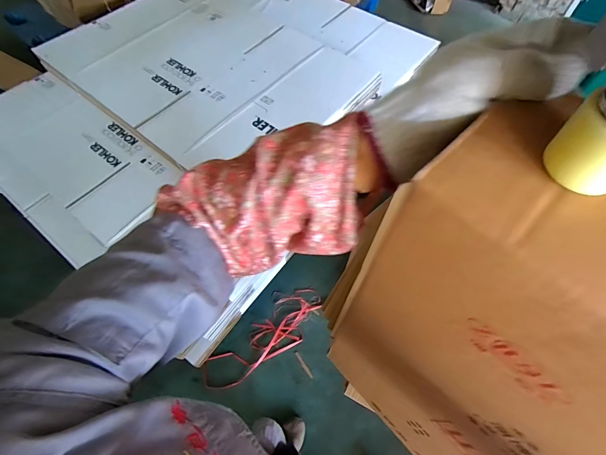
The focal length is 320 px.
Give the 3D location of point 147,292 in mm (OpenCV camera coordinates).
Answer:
(-100, 42, 208)

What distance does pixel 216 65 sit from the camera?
121.3 cm

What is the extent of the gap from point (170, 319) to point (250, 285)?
37.27 inches

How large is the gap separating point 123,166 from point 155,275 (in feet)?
3.523

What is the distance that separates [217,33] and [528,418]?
1.582 m

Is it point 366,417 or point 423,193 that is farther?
point 366,417

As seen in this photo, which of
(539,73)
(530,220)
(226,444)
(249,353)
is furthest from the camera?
(249,353)

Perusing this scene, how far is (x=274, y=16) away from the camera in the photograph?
145.3 cm

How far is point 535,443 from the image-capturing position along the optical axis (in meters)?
0.240

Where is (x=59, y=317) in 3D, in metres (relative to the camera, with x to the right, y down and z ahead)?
(-0.138, 0.051, 0.182)

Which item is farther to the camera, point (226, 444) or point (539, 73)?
point (226, 444)

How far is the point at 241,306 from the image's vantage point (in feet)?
3.838

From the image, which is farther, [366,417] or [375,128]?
[366,417]

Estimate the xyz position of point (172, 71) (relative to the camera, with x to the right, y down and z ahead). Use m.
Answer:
(-0.516, -0.616, 1.264)

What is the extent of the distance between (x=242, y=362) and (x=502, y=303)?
4.114ft

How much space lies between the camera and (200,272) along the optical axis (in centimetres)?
25.5

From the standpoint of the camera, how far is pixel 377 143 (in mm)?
211

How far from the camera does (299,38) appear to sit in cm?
125.2

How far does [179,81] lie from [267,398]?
125.2 cm

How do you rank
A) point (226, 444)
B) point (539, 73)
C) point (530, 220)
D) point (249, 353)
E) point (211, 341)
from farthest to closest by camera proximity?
point (249, 353) → point (211, 341) → point (226, 444) → point (539, 73) → point (530, 220)

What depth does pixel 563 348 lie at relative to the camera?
6.32 inches

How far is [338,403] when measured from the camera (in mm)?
1195

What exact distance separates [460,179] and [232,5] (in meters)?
1.842
